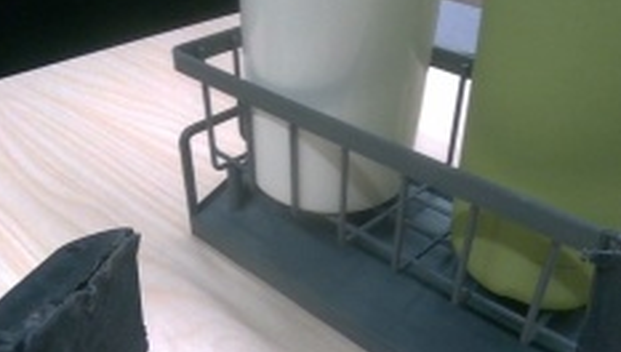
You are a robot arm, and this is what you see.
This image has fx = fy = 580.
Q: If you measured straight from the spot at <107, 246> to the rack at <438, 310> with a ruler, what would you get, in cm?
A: 18.2 cm
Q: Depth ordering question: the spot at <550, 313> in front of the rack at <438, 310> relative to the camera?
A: yes
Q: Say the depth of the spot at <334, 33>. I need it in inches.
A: 8.2 in
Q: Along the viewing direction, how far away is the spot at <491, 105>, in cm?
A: 18.2 cm
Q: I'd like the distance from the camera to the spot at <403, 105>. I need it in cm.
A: 23.3 cm
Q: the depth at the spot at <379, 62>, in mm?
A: 217 mm
